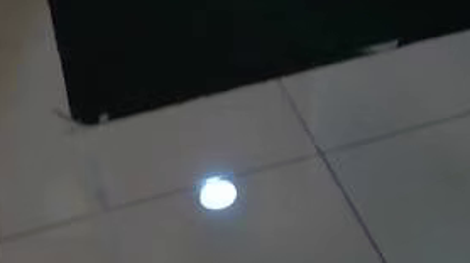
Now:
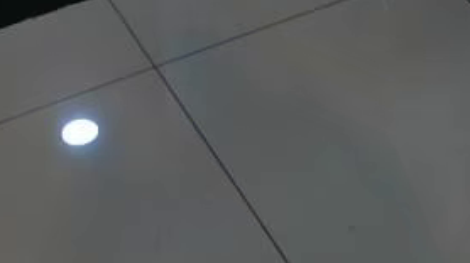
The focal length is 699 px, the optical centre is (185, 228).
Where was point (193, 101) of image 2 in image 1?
[356, 190]
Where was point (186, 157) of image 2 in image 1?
[346, 245]
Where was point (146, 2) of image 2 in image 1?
[316, 89]
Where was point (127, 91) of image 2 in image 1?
[291, 175]
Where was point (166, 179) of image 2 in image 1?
out of view
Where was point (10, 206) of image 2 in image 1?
out of view
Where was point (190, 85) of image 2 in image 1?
[354, 173]
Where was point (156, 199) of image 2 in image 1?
out of view
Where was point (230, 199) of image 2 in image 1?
out of view
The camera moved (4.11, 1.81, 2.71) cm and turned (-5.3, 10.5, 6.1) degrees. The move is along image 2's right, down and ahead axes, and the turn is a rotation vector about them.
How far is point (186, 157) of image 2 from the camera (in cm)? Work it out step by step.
In image 1: (346, 245)
Lens distortion: small
With the camera's turn undone = (346, 245) rotated by (5.3, -10.5, -6.1) degrees = (213, 170)
Shift in x = 213 − 186 = 27 px
Pixels from centre = 213 − 185 = 28 px
Depth = (focal length × move right − pixels from centre × move ahead) / shift = (699 × 4.11 − 28 × 2.71) / 27 = (2872.89 − 75.88) / 27 = 2797.01 / 27 = 103.6 cm
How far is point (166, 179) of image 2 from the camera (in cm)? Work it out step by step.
In image 1: out of view, so can't triangulate
Depth ≈ 100.4 cm
